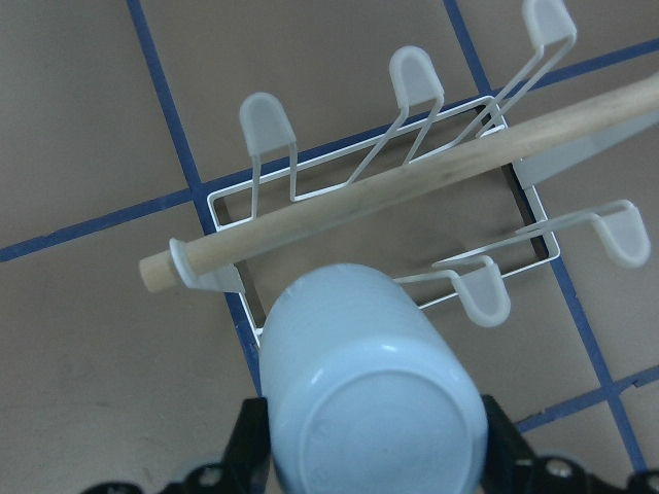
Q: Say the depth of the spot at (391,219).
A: The spot at (391,219) has a depth from the camera of 0.356m.
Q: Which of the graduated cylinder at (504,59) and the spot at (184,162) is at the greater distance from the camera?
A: This photo doesn't show any graduated cylinder.
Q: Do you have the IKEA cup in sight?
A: Yes
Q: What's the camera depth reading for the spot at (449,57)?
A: The camera is separated from the spot at (449,57) by 0.371m.
